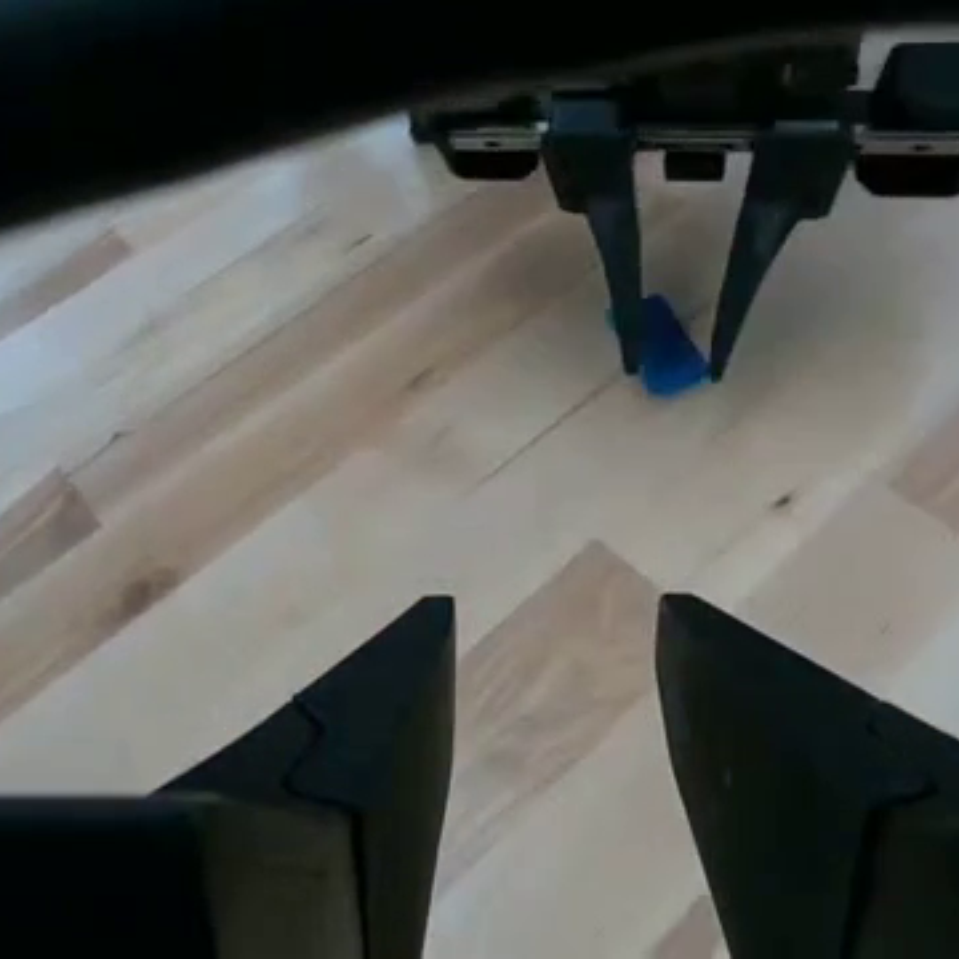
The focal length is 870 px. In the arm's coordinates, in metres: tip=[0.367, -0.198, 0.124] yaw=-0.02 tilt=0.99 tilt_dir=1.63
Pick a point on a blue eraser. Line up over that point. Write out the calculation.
Blue eraser: pixel (675, 368)
Where the gripper would land: (589, 874)
Gap right in the picture: about 0.043 m
Gap up in the picture: about 0.163 m
Picture right, in the arm's axes = (cos(yaw), sin(yaw)) = (cos(-0.02), sin(-0.02)) = (1.000, -0.020)
Picture up, in the arm's axes = (-sin(yaw), cos(yaw)) = (0.020, 1.000)
Move = gap right * picture right + gap up * picture up = 0.043 * (1.000, -0.020) + 0.163 * (0.020, 1.000) = (0.046, 0.162) m
New position = tip + move = (0.367, -0.198) + (0.046, 0.162) = (0.413, -0.036) m
Distance to move = sqrt(0.046^2 + 0.162^2) = 0.168 m
Lined up already (within 0.02 m)? 0.168 >= 0.02, so no
